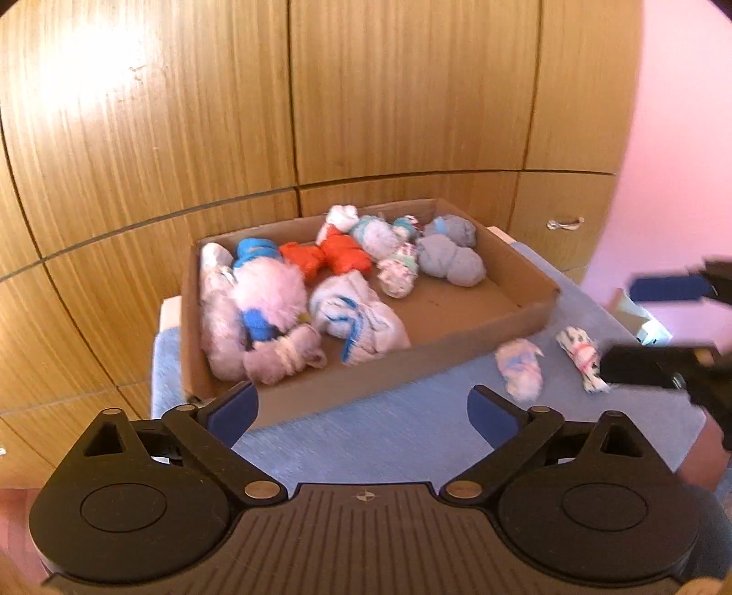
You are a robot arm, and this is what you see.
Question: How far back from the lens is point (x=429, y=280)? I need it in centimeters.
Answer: I'd say 34 centimeters.

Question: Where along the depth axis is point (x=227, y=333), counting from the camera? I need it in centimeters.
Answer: Depth: 23 centimeters.

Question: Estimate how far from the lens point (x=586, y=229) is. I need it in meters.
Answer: Roughly 0.60 meters.

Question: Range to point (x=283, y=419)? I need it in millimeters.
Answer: Approximately 212 millimeters.

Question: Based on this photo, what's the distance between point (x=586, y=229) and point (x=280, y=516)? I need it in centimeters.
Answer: Approximately 73 centimeters.

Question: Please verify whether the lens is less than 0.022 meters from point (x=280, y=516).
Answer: no

